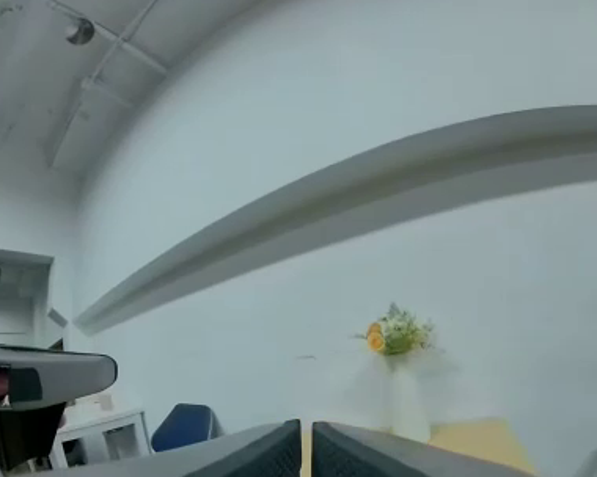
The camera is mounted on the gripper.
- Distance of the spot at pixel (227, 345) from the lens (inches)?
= 34.2
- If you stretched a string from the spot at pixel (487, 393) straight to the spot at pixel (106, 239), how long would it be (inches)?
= 85.1
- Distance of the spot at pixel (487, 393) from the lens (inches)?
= 16.7
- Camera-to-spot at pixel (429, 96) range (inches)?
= 23.0
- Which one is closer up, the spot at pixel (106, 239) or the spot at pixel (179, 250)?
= spot at pixel (179, 250)
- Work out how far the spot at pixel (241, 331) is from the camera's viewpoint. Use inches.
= 33.6
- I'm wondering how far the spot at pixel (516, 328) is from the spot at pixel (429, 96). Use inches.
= 25.8
